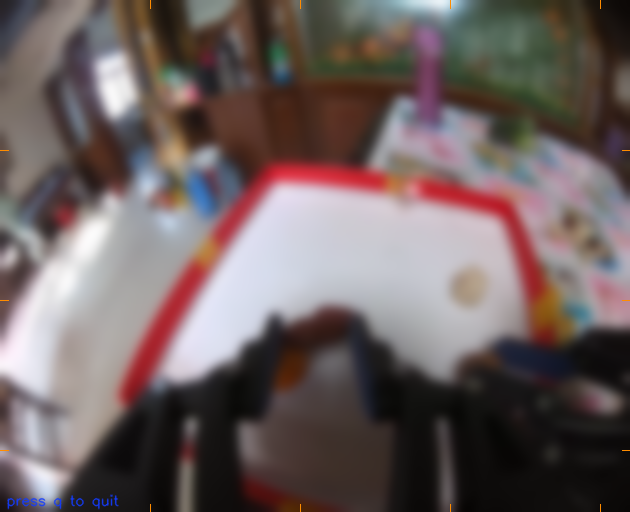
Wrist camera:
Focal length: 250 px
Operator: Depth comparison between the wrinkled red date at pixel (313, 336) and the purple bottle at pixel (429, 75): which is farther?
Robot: The purple bottle.
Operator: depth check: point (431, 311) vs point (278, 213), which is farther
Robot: Point (278, 213).
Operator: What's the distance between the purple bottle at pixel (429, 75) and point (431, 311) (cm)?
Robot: 47.5 cm.
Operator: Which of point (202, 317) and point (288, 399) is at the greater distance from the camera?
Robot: Point (202, 317).
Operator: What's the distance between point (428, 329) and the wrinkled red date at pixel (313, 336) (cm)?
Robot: 8.0 cm.
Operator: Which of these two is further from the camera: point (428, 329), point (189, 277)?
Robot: Point (189, 277).
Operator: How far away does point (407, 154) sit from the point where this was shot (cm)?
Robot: 31.8 cm.
